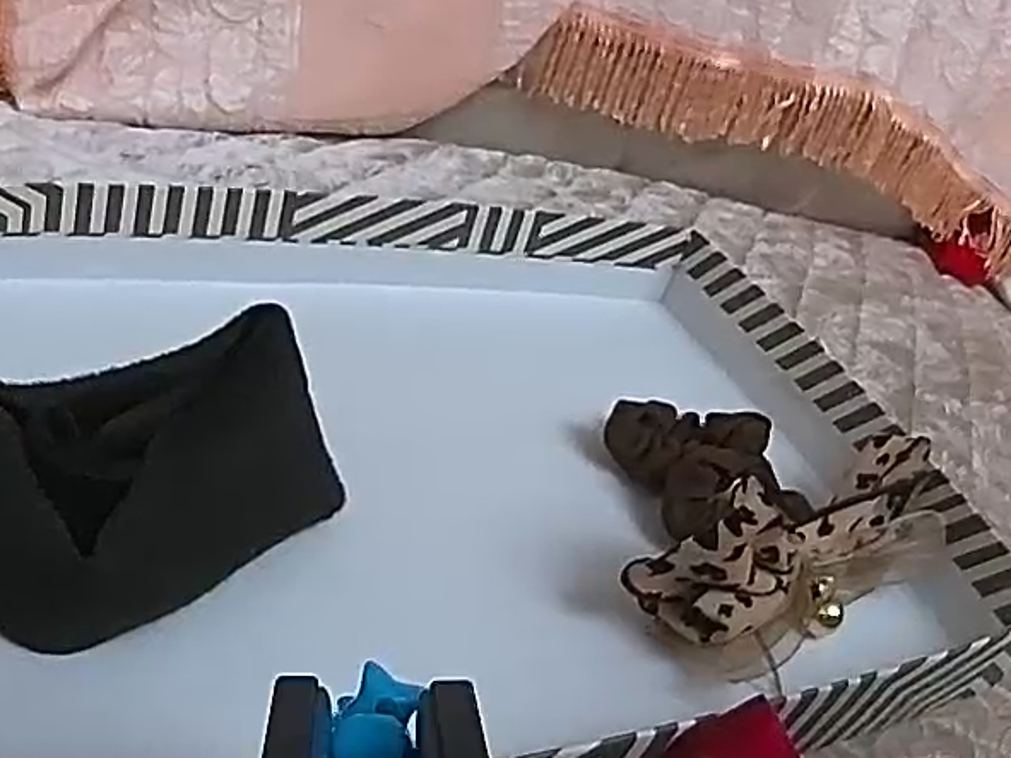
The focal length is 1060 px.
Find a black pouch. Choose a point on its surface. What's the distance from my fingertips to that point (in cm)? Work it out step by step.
Where the fingertips would meet: pixel (362, 743), depth ≈ 13.1 cm
Black pouch: pixel (130, 493), depth ≈ 21.3 cm
Forward = object depth − fingertip depth = 21.3 − 13.1 = 8.2 cm
Right of the fingertips ≈ -4.8 cm
Down from the fingertips ≈ -3.0 cm
Distance = √(forward² + right² + down²) = √(8.2² + (-4.8)² + (-3.0)²) = 10.0 cm
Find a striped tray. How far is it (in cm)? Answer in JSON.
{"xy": [784, 349], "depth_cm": 38.1}
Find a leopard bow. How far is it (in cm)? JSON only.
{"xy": [789, 553], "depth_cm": 28.6}
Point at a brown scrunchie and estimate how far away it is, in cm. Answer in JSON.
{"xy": [678, 450], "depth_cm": 31.5}
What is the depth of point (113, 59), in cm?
46.2
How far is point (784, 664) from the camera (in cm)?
27.8
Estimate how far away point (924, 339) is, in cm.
49.7
